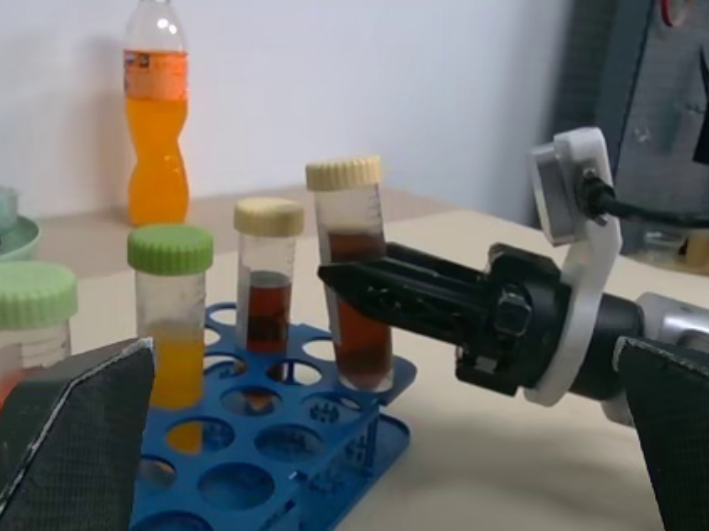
- From this vantage point, how far off is the cream-capped tube at (269, 273)?
- 32.7 cm
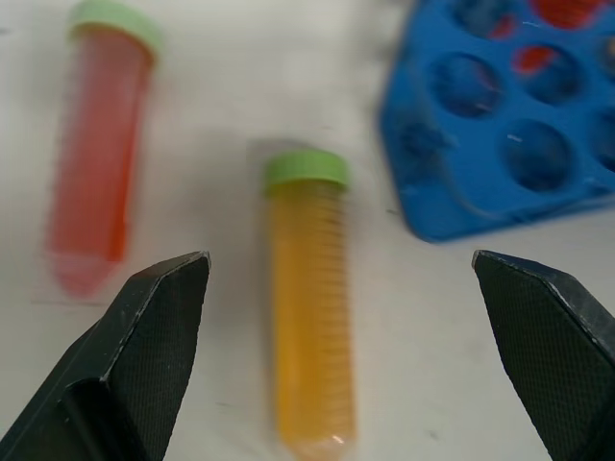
- From this vantage point, how far off is the yellow tube at (309, 307)?
- 13.9 cm
